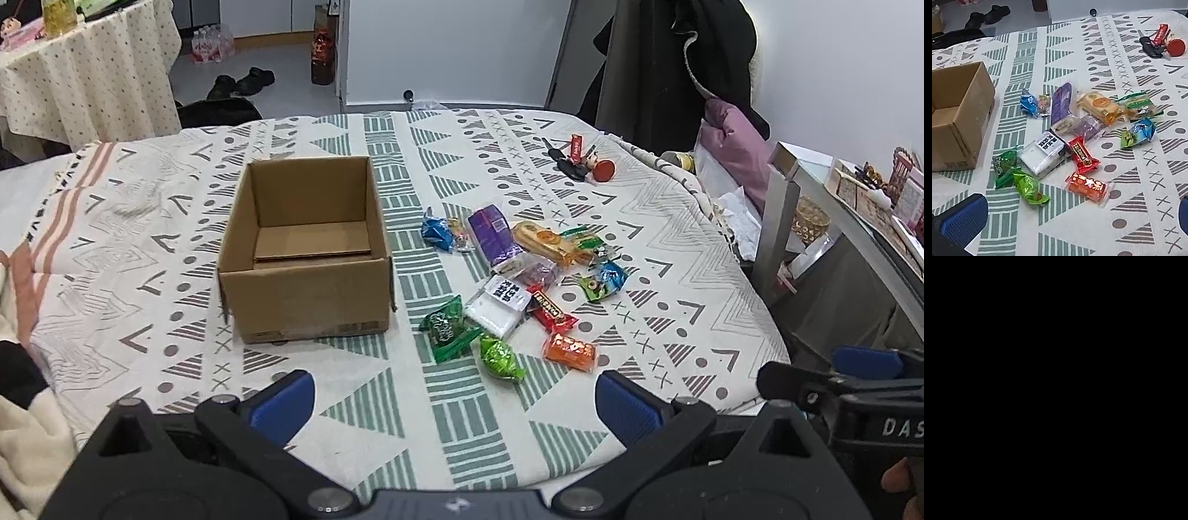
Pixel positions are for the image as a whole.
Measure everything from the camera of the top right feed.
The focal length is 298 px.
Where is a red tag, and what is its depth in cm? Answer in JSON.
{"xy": [1162, 33], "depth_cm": 71.1}
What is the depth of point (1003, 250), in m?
0.362
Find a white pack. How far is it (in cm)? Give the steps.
Location: (1042, 152)
Endpoints: (1026, 168), (1062, 139)
Size in the image = √((1062 − 1026)² + (168 − 139)²) = 46 px
Physical size ≈ 7.1 cm
Depth = focal length × physical size / size in the image = 298 × 7.1 / 46 = 46.0 cm
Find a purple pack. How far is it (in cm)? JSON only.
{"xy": [1061, 101], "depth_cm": 53.7}
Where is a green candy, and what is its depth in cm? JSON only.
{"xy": [1030, 187], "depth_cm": 40.4}
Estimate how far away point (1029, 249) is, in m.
0.360
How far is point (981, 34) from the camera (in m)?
1.436
